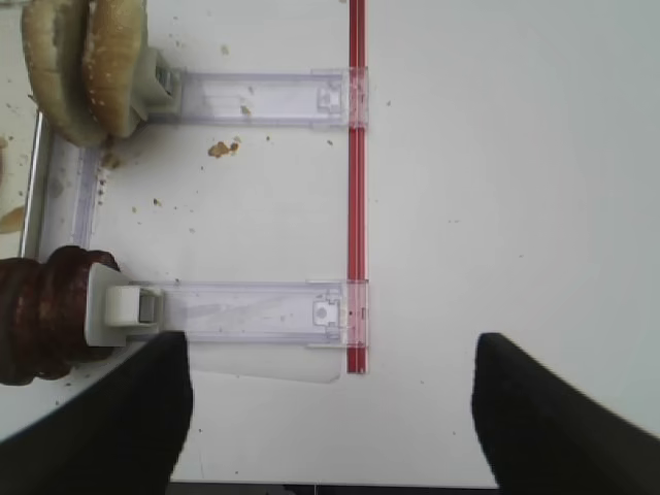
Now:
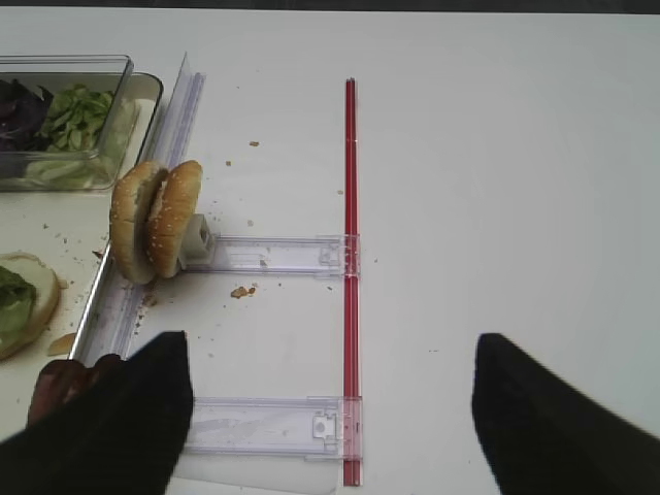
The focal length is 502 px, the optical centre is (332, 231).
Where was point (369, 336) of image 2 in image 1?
[379, 205]
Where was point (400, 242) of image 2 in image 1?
[422, 78]
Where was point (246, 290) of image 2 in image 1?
[227, 146]
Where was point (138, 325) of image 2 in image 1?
[101, 193]
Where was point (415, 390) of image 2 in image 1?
[430, 269]
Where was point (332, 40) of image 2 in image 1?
out of view
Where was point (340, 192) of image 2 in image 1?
[343, 2]
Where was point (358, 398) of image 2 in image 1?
[364, 281]
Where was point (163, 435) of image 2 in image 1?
on the gripper
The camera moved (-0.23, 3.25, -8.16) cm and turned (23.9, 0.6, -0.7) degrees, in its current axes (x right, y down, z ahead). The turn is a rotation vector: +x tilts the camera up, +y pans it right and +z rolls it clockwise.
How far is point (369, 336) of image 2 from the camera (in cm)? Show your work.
Match in image 1: (379, 205)
Lens distortion: small
Corrected for the turn = (379, 205) rotated by (-23.9, -0.6, 0.7) degrees = (376, 424)
Shift in y = 424 - 336 = 88 px
Pixels from centre = 424 - 231 = 193 px
Depth = (focal length * move down - pixels from centre * move ahead) / shift = (502 * 3.25 - 193 * (-8.16)) / 88 = (1631.5 - (-1574.88)) / 88 = 3206.38 / 88 = 36.4 cm
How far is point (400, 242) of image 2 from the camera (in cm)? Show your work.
Match in image 1: (422, 78)
Lens distortion: small
Corrected for the turn = (422, 78) rotated by (-23.9, -0.6, 0.7) degrees = (414, 293)
Shift in y = 293 - 242 = 51 px
Pixels from centre = 293 - 231 = 62 px
Depth = (focal length * move down - pixels from centre * move ahead) / shift = (502 * 3.25 - 62 * (-8.16)) / 51 = (1631.5 - (-505.92)) / 51 = 2137.42 / 51 = 41.9 cm
